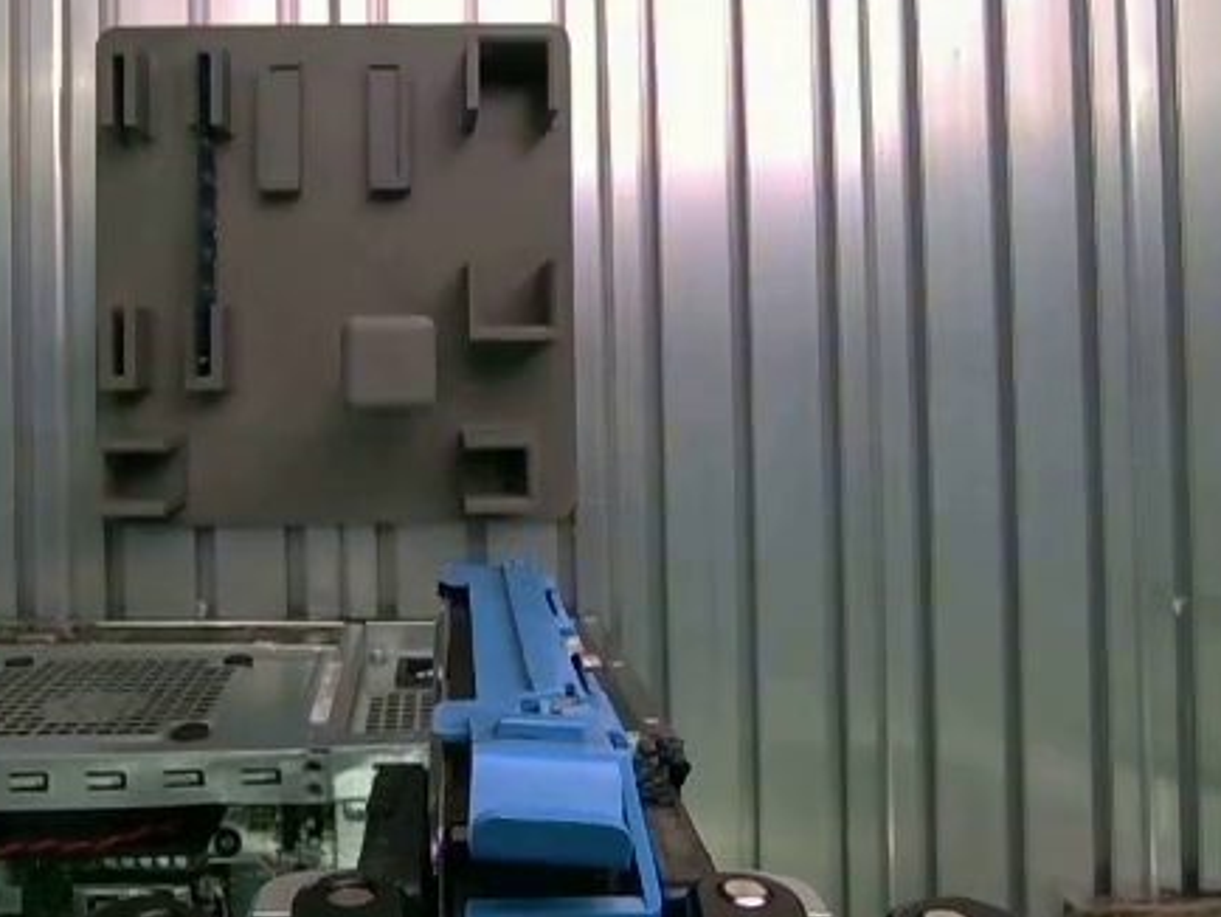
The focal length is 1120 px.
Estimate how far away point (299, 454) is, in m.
0.48
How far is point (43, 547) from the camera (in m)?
0.48
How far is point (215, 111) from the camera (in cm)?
46.3
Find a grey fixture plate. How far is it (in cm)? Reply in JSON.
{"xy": [339, 229], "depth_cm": 47.9}
